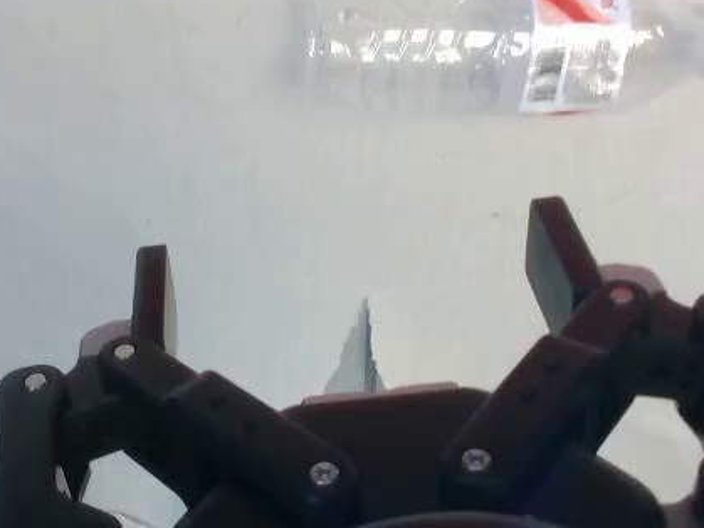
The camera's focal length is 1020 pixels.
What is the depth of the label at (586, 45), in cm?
50.5
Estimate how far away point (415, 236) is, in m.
0.66
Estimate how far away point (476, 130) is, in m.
0.60
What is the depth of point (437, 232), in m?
0.66
